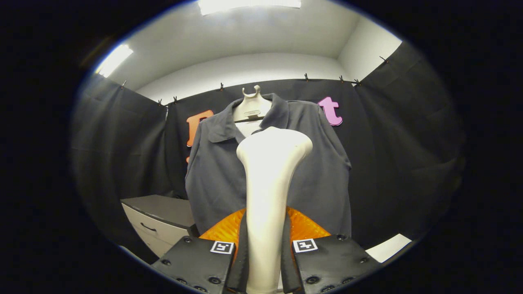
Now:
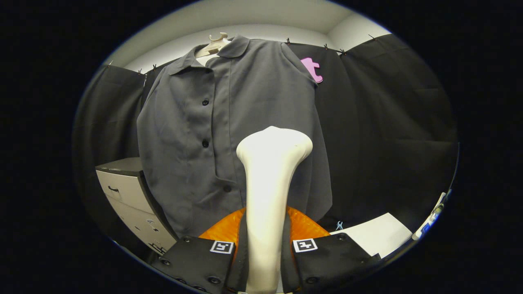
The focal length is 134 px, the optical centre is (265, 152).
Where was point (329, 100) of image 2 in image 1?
[349, 141]
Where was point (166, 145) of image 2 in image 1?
[221, 213]
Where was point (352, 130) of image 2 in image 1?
[371, 167]
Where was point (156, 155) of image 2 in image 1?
[209, 220]
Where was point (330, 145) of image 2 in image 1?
[352, 185]
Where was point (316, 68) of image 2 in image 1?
[335, 108]
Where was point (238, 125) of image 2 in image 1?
[291, 202]
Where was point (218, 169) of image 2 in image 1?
hidden
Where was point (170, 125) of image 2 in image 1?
[224, 196]
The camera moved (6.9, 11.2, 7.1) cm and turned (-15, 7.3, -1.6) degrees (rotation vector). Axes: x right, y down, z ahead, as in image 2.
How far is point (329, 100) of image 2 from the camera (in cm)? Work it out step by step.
Match in image 1: (349, 141)
Lens distortion: too large to triangulate
Estimated depth ≈ 78.5 cm
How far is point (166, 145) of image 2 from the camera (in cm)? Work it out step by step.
Match in image 1: (221, 213)
Lens distortion: too large to triangulate
Estimated depth ≈ 24.6 cm
